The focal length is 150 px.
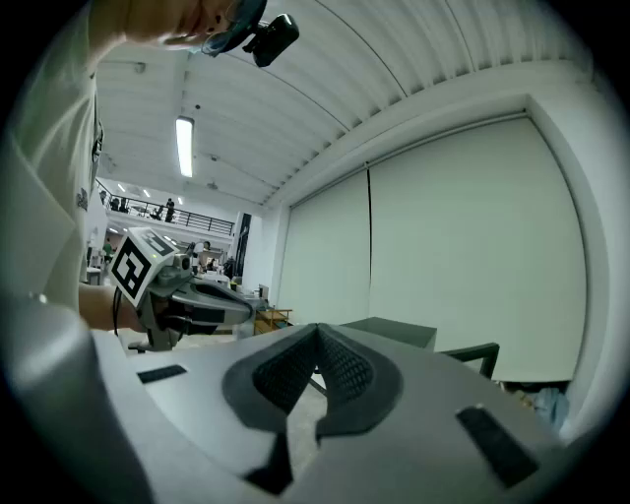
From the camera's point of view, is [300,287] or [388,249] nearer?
[388,249]

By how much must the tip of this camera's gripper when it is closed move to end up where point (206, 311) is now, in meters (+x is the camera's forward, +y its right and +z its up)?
(0.052, -0.140, -0.025)

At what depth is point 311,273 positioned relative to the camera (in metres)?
2.07

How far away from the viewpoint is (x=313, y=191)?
233.4 centimetres

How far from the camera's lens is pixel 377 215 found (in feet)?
4.63

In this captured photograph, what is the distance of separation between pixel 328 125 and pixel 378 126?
23.46 inches

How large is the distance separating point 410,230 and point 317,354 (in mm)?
1310

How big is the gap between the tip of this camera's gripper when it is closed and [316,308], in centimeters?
190.1

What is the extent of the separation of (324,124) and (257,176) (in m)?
1.61

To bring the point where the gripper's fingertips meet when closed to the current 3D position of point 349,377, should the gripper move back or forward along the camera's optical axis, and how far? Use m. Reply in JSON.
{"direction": "back", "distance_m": 0.038}

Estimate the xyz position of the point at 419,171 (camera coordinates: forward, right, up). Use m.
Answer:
(1.102, 0.911, 0.727)

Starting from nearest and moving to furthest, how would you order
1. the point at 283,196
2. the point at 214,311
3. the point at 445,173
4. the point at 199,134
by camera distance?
the point at 214,311, the point at 445,173, the point at 199,134, the point at 283,196

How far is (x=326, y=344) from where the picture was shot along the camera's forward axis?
0.10m

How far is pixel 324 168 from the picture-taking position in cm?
187.3

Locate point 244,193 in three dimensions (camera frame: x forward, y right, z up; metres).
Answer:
(3.077, -1.713, 1.342)

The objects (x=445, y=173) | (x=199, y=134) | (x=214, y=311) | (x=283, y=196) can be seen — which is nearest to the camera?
(x=214, y=311)

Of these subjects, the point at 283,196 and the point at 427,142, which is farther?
the point at 283,196

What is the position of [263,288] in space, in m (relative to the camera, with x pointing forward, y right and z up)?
(2.754, -1.091, -0.725)

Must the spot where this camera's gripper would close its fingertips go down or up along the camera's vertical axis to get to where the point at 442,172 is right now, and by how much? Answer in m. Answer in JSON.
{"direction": "up", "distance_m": 0.713}

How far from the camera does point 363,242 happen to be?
1506 mm

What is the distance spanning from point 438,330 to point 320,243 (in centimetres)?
161.6

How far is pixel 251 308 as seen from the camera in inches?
7.63

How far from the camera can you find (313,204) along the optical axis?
230.8 centimetres

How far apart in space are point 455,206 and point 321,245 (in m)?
1.53

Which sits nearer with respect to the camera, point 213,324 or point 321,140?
point 213,324

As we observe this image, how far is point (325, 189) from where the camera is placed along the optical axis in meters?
2.13

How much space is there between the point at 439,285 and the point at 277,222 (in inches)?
106.90
